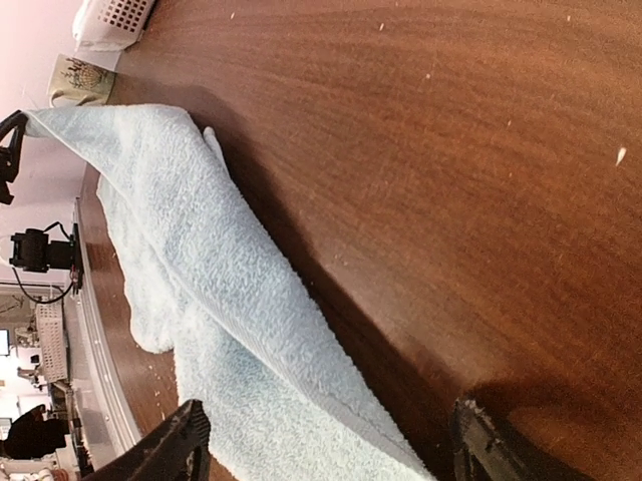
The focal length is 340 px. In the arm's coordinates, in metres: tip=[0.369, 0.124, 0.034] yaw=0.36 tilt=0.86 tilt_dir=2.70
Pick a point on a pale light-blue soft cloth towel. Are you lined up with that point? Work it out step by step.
Pale light-blue soft cloth towel: pixel (217, 296)
Where the gripper would land, going straight down: (356, 409)
Offset right in the image ≈ -0.058 m
Offset up in the image ≈ 0.038 m
Image right, in the arm's axes = (cos(yaw), sin(yaw)) = (cos(0.36), sin(0.36)) = (0.936, 0.352)
Image up, in the arm's axes = (-sin(yaw), cos(yaw)) = (-0.352, 0.936)
Move = offset right · image right + offset up · image up = -0.058 · (0.936, 0.352) + 0.038 · (-0.352, 0.936) = (-0.068, 0.015) m
Goal = tip + move = (0.369, 0.124) + (-0.068, 0.015) = (0.301, 0.139) m
Length of the move = √((-0.068)² + 0.015²) = 0.070 m
Lined up (within 0.02 m)? 0.070 ≥ 0.02, so no
